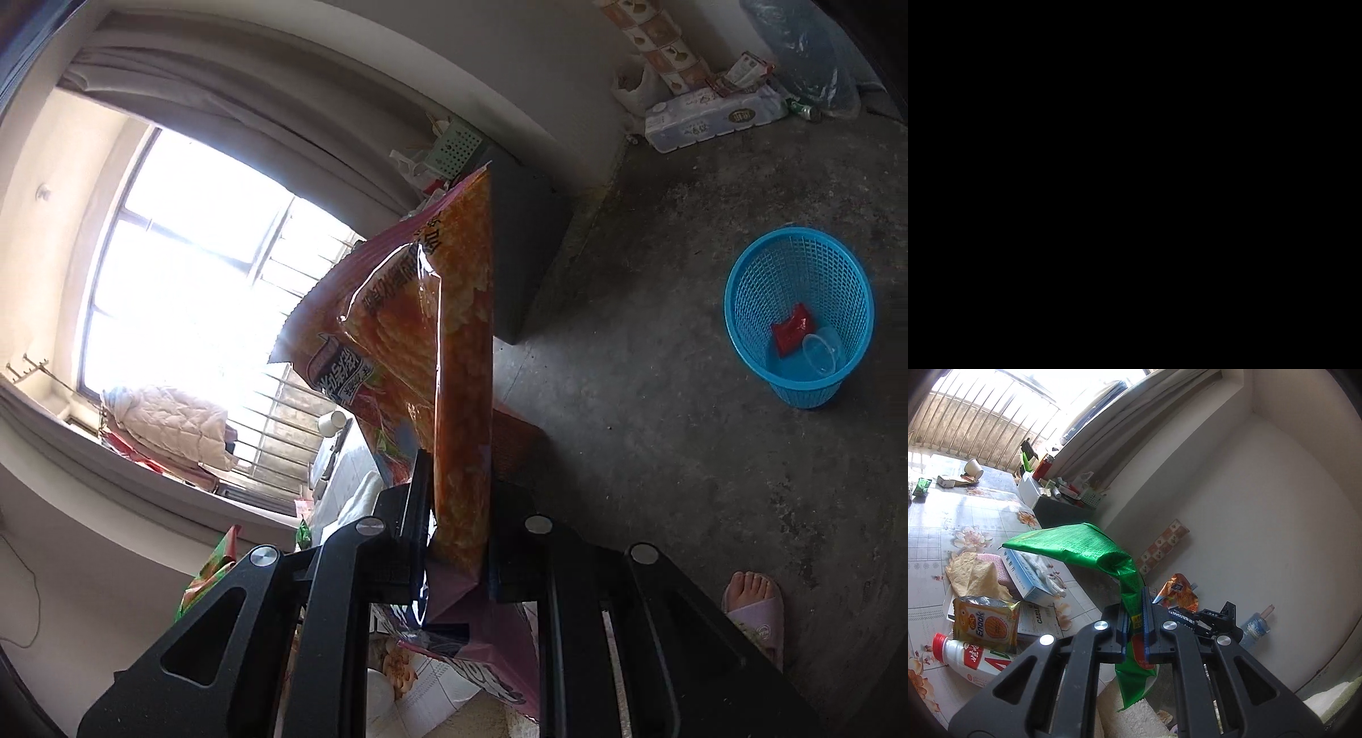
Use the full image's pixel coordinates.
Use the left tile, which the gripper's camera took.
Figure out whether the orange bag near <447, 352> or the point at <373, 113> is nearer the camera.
The orange bag near <447, 352>.

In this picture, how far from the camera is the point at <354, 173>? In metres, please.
About 1.104 metres.

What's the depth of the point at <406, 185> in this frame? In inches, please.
About 46.4 inches.

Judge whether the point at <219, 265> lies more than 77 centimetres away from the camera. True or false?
True.

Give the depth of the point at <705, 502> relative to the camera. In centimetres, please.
About 48.4 centimetres.

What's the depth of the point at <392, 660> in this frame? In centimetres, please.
About 29.7 centimetres.

